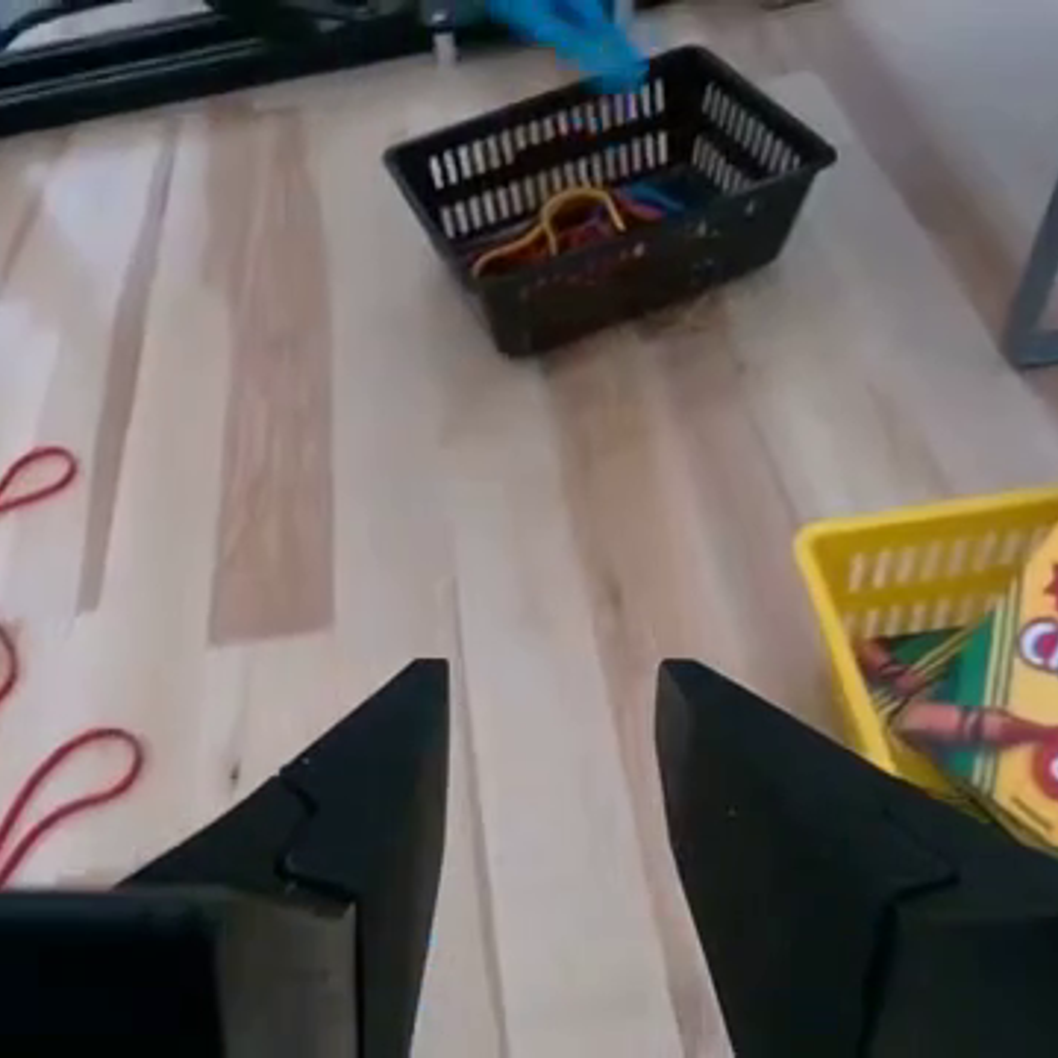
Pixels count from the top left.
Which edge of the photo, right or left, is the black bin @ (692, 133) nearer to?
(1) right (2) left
(1)
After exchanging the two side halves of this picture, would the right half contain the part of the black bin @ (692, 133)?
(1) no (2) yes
(1)
